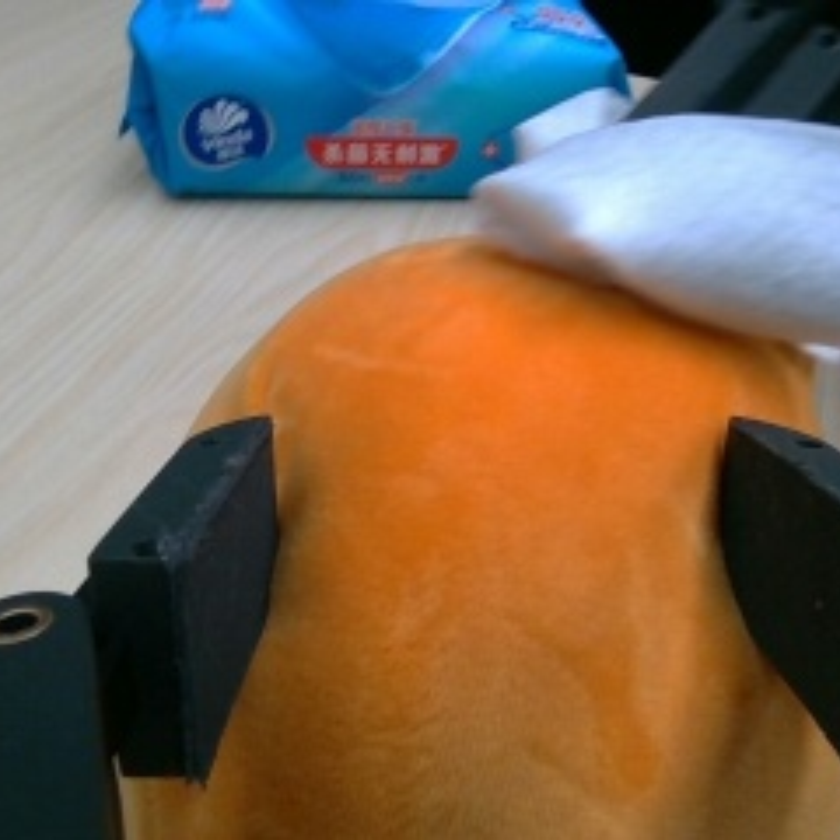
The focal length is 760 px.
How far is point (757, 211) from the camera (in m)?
0.095
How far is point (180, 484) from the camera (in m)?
0.077
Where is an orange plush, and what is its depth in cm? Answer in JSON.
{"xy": [516, 687], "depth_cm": 7.7}
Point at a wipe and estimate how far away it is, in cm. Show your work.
Location: (757, 218)
Edges: (700, 315), (726, 117)
Apparent size = sqrt((726 - 700)**2 + (315 - 117)**2) = 200 px
Physical size ~ 2.6 cm
Depth = focal length * physical size / apparent size = 760 * 2.6 / 200 = 9.9 cm
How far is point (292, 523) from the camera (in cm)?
8.9
